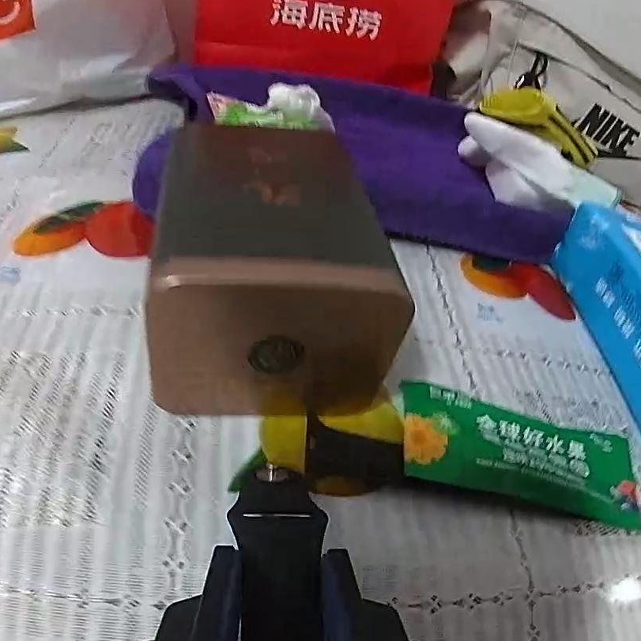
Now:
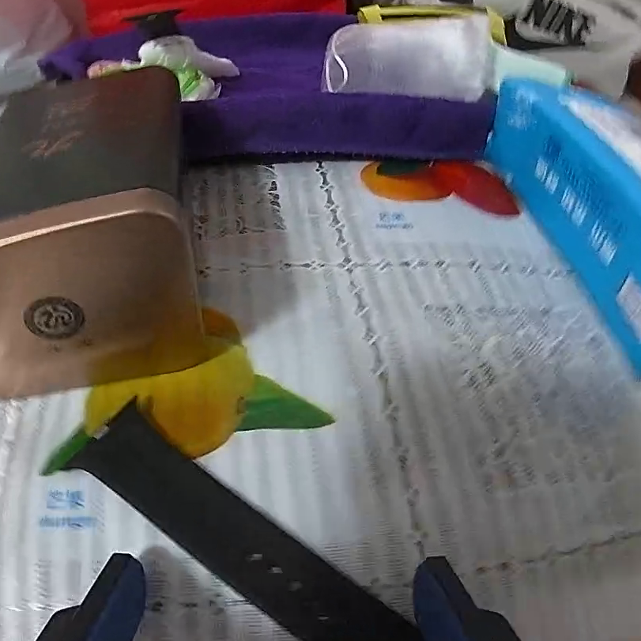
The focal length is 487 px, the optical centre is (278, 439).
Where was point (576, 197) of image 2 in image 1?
[628, 315]
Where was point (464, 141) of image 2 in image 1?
[541, 250]
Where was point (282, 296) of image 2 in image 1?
[417, 367]
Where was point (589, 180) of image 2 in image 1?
[640, 304]
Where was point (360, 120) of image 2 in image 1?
[469, 219]
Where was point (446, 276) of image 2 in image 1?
[527, 367]
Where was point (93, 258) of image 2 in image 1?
[336, 315]
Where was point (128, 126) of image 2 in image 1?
[341, 198]
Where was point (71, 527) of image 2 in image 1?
hidden
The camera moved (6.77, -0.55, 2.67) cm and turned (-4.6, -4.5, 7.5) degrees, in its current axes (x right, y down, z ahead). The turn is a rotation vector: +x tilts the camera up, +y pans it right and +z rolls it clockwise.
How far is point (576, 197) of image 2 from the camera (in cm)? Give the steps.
In image 1: (628, 315)
Lens distortion: too large to triangulate
Depth ≈ 15.9 cm
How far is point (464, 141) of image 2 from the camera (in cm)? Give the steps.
In image 1: (541, 250)
Lens distortion: too large to triangulate
Depth ≈ 20.6 cm
